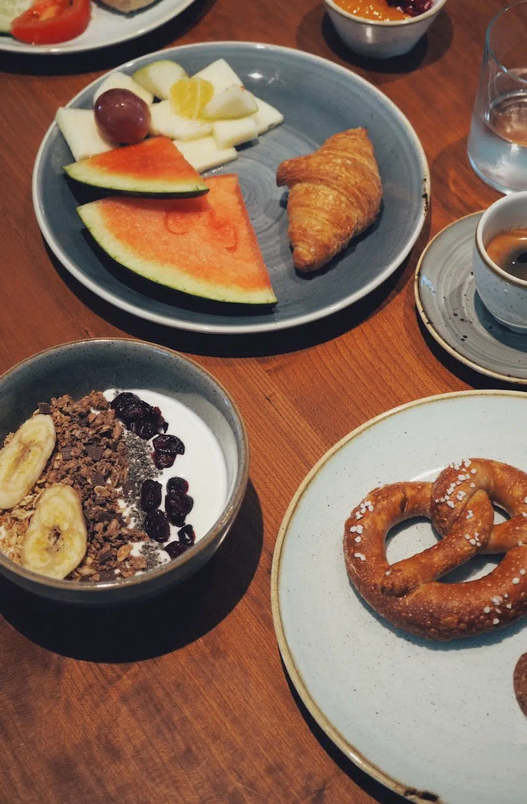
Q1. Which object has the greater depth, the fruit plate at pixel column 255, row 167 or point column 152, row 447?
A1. the fruit plate at pixel column 255, row 167

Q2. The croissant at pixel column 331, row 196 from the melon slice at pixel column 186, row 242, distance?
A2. 10.2 cm

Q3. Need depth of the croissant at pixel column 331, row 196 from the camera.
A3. 78.4 cm

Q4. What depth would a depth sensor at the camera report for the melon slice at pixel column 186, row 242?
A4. 78.9 cm

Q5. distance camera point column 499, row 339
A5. 74.3 cm

